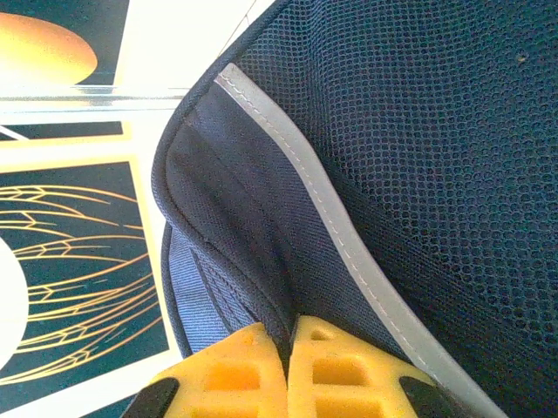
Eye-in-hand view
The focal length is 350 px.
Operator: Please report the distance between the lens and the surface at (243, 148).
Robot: 10.1 cm.
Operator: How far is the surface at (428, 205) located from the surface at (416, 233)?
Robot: 0.7 cm.
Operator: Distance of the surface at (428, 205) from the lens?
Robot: 8.0 cm.
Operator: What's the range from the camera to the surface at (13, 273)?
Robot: 45.4 cm.
